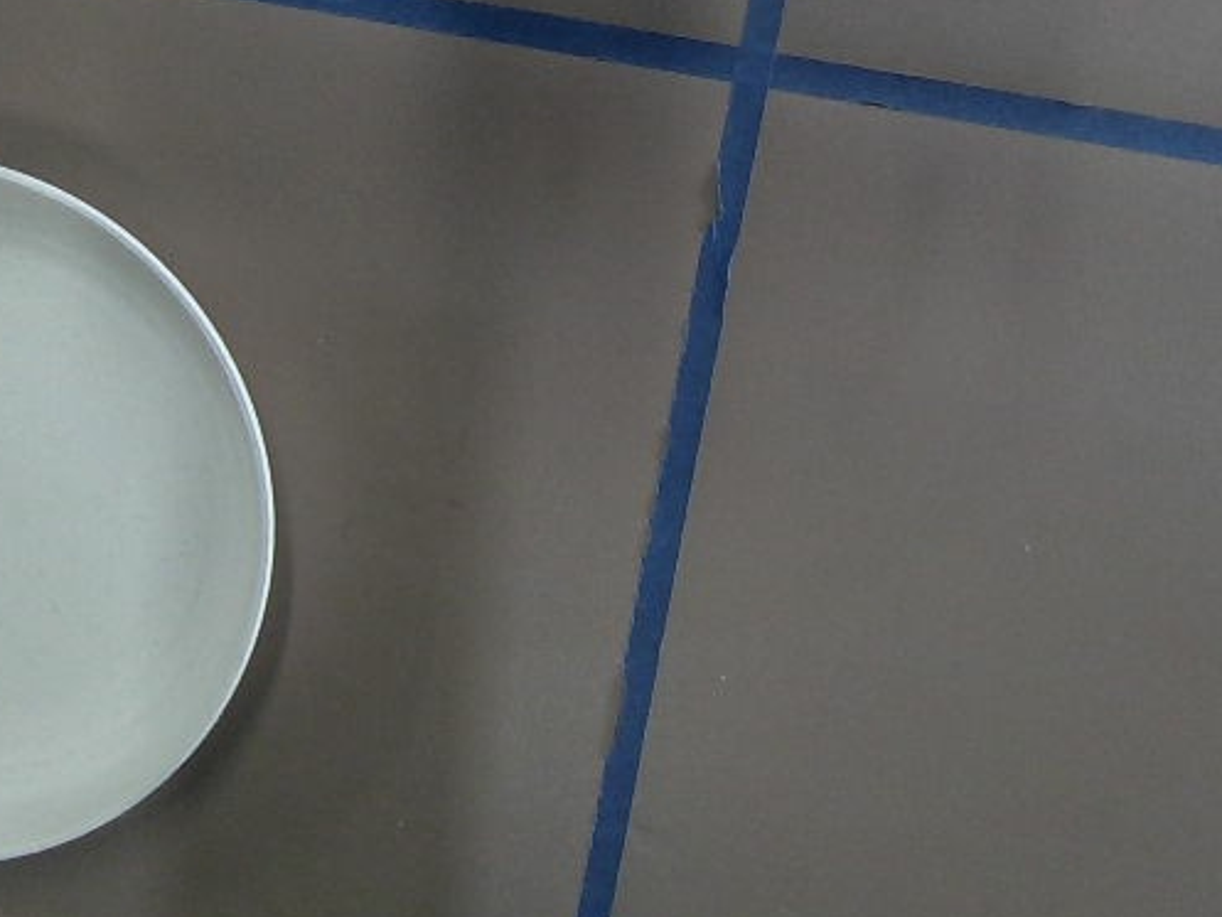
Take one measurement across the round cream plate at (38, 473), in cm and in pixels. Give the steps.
Physical span: about 19.0 cm
Edges: (39, 183), (39, 849)
Span in pixels = 849 - 183 = 666 px
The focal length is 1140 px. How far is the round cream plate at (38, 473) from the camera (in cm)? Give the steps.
Depth = focal length * physical span / span in pixels = 1140 * 19.0 / 666 = 32.5 cm
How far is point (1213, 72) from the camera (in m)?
0.31
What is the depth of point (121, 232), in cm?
30.9
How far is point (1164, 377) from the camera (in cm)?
31.8
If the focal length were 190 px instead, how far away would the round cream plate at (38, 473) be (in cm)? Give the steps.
Depth = focal length * physical span / span in pixels = 190 * 19.0 / 666 = 5.4 cm
